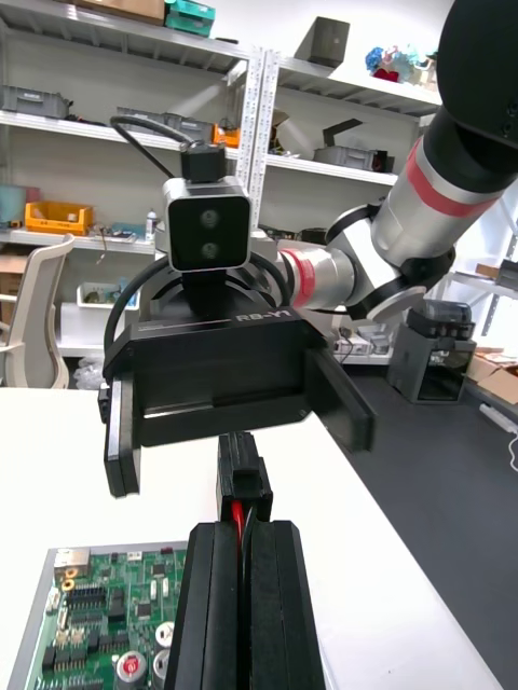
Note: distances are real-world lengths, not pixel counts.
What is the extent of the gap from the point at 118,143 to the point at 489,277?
9.033ft

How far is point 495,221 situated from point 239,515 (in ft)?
11.340

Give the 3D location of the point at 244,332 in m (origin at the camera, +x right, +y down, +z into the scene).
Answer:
(-0.006, -0.006, 0.221)

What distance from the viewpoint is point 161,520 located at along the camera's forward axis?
0.615 m

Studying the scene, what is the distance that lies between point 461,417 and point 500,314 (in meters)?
0.865

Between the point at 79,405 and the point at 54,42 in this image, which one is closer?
the point at 79,405

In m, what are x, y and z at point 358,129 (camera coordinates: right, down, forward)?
(0.722, -1.496, 2.938)

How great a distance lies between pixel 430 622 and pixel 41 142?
306.3 cm

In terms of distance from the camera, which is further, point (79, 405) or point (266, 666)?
point (79, 405)

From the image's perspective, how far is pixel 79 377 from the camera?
2.493m

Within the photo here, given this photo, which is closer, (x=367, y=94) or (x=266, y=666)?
(x=266, y=666)

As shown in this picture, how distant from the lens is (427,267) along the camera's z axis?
426mm

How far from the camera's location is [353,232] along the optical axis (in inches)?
18.03

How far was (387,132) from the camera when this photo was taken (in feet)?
9.800

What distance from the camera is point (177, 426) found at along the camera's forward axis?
0.232m

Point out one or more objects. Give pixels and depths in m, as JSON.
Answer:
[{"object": "plug", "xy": [245, 480], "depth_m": 0.118}]

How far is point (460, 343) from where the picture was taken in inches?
116.52

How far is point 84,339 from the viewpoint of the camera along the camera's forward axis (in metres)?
2.708
